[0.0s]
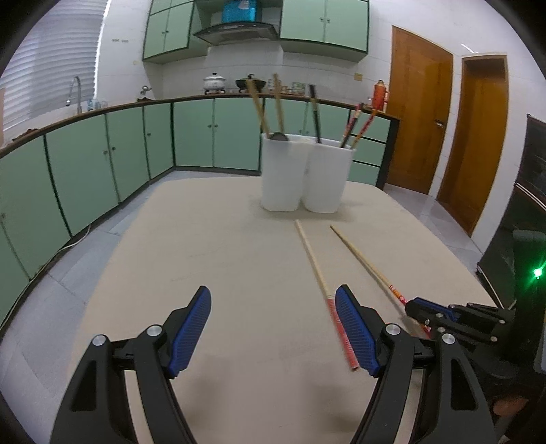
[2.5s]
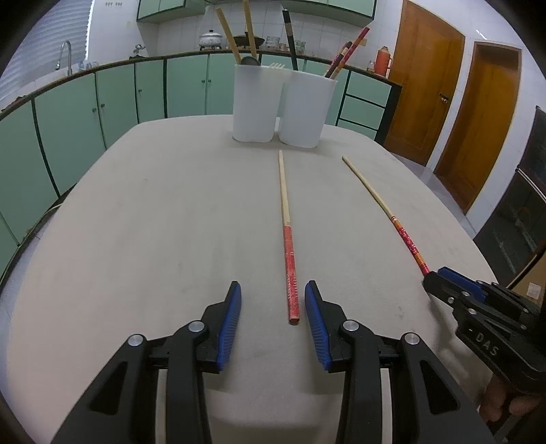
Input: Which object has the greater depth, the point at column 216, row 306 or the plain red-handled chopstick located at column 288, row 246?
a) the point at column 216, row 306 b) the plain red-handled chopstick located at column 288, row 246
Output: b
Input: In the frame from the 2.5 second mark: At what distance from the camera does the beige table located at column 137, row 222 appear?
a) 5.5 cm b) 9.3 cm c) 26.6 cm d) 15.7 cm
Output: d
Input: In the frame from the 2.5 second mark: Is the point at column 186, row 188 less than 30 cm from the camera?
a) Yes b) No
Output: a
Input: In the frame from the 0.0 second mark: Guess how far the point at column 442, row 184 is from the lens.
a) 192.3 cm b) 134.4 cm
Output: a
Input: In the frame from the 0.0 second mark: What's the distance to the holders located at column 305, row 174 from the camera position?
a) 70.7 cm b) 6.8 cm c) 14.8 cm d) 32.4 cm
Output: d
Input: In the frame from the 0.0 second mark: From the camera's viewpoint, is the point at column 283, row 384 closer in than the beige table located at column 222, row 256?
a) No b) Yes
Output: b
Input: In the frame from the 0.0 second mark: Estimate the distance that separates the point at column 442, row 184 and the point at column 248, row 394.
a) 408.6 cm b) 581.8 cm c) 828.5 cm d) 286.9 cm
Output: d
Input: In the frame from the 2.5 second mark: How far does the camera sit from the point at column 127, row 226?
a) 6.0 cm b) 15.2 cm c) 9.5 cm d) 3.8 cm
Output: b
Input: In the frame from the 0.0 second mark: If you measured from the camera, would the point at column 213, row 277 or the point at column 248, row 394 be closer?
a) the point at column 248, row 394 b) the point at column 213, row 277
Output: a
